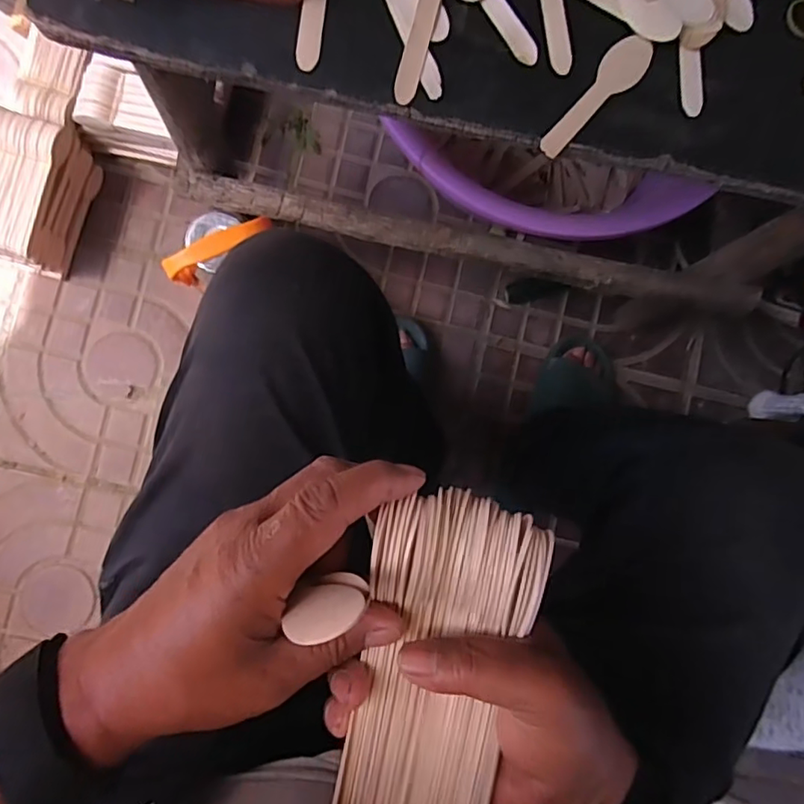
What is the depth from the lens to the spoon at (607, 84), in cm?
40.0
